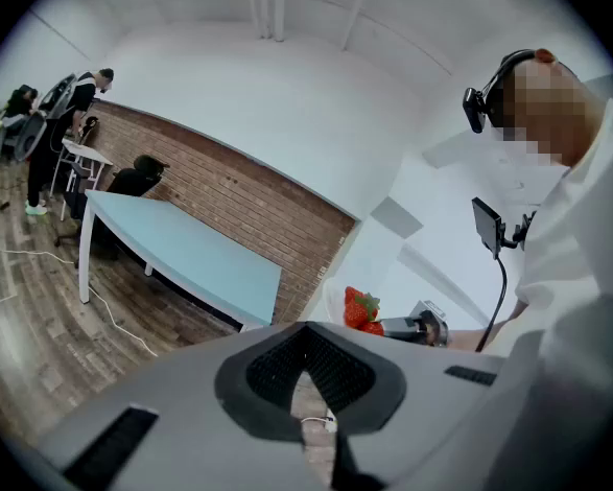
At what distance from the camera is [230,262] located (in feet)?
2.758

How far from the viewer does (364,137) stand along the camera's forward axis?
111.4 centimetres

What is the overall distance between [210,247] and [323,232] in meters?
0.878

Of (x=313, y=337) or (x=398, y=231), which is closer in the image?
(x=313, y=337)

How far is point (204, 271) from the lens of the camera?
601 mm

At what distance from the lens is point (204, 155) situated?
3.739ft

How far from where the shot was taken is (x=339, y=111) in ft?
3.520

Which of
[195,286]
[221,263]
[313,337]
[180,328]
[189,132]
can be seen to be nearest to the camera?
[313,337]

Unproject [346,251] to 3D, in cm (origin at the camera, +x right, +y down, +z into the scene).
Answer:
(31.7, 4.6, 123.4)

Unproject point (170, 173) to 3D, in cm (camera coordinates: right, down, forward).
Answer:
(-125.2, -66.8, 111.5)

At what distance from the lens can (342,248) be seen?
1.344 m

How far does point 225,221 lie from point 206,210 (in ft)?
0.668

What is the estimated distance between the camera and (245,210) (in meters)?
1.247

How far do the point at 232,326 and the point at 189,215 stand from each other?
1.089 m

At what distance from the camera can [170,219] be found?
0.842m

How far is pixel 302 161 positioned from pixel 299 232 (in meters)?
0.567

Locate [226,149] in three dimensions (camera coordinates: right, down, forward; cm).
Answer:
(-69.2, -83.0, 115.6)

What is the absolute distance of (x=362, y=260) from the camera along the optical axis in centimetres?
119.9

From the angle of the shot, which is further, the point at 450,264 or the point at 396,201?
the point at 450,264

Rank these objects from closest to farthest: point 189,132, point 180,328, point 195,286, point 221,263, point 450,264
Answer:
point 195,286, point 221,263, point 180,328, point 189,132, point 450,264

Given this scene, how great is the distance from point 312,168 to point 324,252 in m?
0.695

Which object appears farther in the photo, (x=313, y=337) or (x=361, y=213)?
(x=361, y=213)

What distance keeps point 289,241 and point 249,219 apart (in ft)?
1.274
